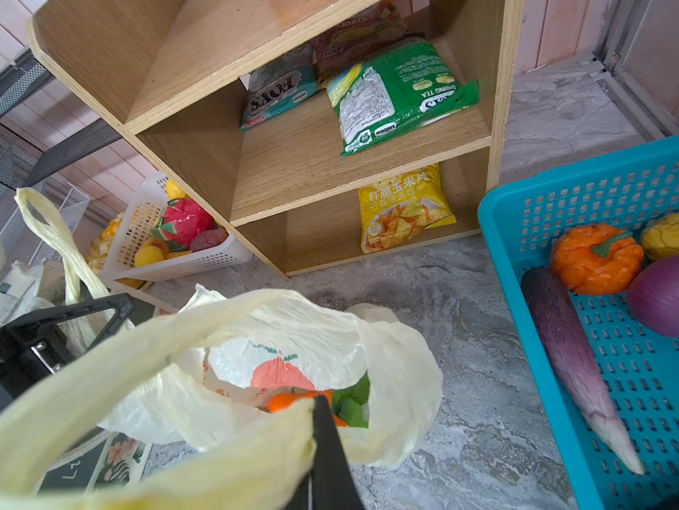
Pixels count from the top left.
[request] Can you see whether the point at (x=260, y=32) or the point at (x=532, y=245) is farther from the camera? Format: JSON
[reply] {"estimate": "point at (x=532, y=245)"}
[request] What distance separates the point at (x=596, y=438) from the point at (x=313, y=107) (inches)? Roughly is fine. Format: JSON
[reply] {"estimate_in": 18}
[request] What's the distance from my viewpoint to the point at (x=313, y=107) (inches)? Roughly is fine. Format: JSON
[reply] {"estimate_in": 16}
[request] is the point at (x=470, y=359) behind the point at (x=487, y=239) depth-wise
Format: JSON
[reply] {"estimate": true}
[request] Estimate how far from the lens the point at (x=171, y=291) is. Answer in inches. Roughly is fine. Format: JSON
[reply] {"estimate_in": 23}
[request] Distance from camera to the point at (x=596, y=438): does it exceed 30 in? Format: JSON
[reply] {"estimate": false}
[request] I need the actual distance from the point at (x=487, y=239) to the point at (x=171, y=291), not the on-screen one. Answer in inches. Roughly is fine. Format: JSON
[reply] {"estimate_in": 24}
